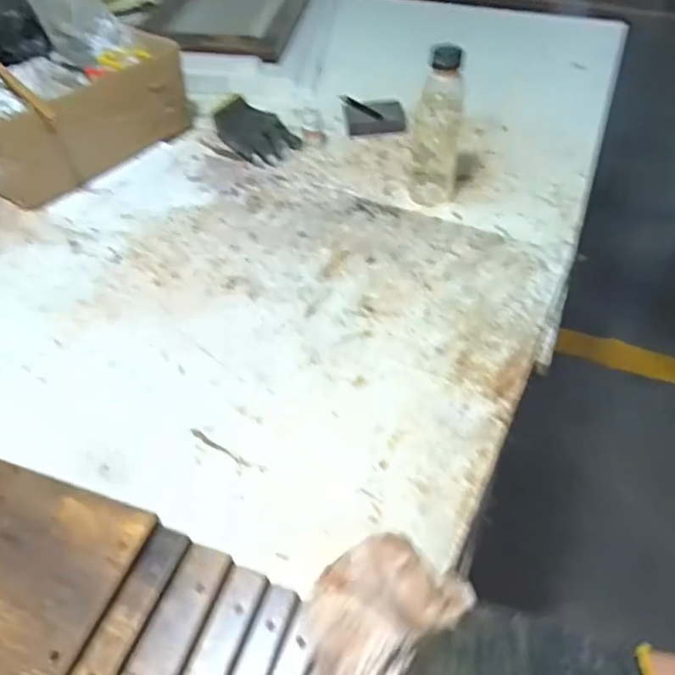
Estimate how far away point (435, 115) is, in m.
0.746
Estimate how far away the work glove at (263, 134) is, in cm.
94.7
